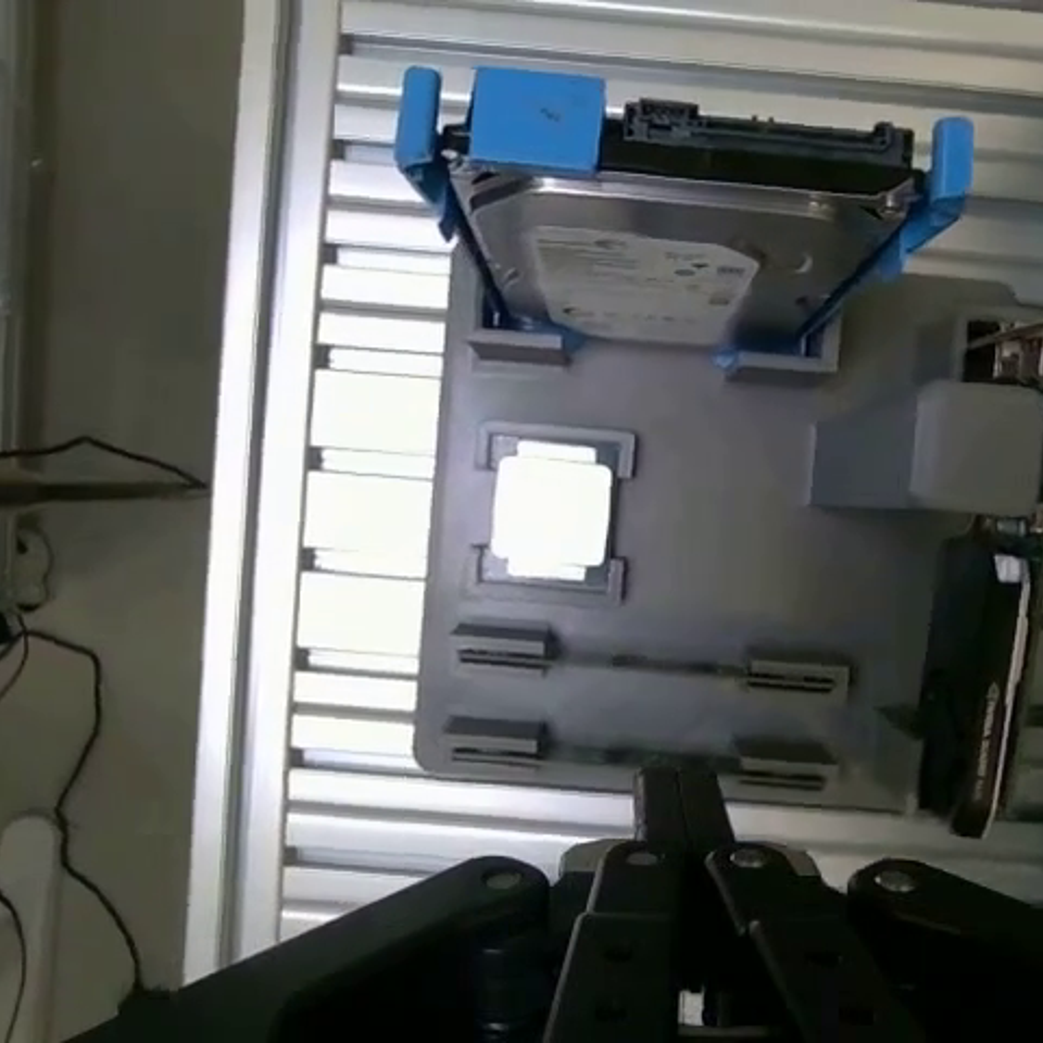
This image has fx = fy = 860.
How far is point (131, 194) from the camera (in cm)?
116.2
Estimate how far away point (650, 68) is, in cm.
33.3
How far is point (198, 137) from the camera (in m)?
1.158
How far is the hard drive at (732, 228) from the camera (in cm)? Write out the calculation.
True size ≈ 11.2 cm
Endpoints: (421, 192), (914, 249)
Apparent size = sqrt((914 - 421)^2 + (249 - 192)^2) = 496 px
Distance from the camera = focal length * true size / apparent size = 860 * 11.2 / 496 = 19.4 cm
